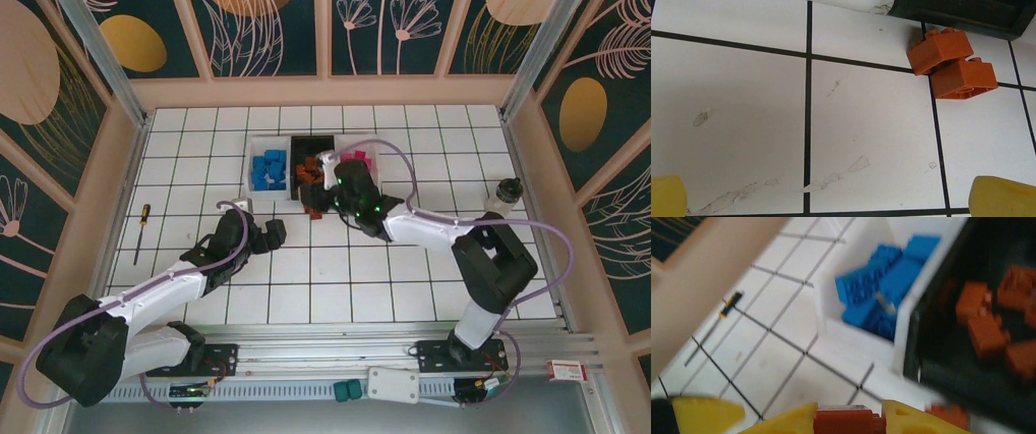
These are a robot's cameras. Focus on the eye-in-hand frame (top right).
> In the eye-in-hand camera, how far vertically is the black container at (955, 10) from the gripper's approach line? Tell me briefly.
2.9 cm up relative to the gripper axis.
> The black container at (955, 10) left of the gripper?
No
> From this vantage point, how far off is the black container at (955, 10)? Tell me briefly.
Somewhere near 20.6 cm.
